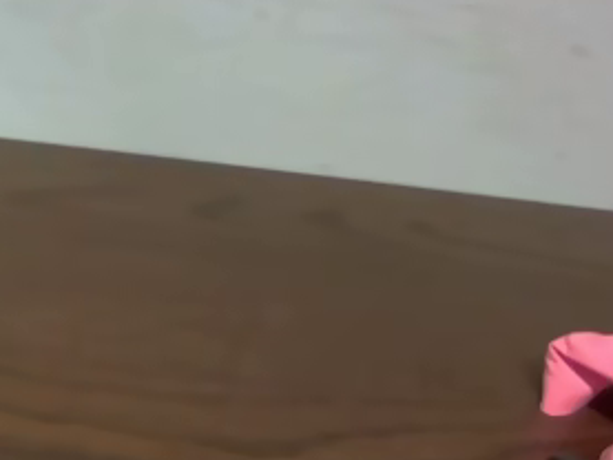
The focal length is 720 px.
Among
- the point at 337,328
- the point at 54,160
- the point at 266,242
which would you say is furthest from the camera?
the point at 54,160

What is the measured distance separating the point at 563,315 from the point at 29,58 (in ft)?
1.424

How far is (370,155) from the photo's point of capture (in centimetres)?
62.5

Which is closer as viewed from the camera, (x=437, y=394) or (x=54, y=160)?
(x=437, y=394)

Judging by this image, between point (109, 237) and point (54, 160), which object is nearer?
point (109, 237)

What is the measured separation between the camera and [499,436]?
1.240 ft

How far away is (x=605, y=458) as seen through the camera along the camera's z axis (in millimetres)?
342

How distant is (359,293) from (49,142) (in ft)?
0.983

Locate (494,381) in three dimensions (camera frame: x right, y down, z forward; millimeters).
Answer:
(101, 84, 417)

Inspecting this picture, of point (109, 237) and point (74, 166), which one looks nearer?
point (109, 237)

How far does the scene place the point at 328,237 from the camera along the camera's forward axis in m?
0.530

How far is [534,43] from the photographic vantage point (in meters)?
0.595

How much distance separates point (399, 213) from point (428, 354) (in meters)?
0.184

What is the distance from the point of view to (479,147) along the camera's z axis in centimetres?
63.1

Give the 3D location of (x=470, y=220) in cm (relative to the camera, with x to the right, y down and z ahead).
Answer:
(12.6, -0.7, 60.2)

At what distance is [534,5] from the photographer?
582 mm

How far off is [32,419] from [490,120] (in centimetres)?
44.5

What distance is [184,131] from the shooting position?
23.49 inches

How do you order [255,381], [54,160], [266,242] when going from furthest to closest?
1. [54,160]
2. [266,242]
3. [255,381]

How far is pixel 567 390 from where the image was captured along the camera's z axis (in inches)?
15.64

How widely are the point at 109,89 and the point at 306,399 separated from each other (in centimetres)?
32.7

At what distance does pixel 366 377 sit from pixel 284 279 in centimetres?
9.8

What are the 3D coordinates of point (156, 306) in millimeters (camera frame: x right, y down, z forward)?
(-89, 45, 415)
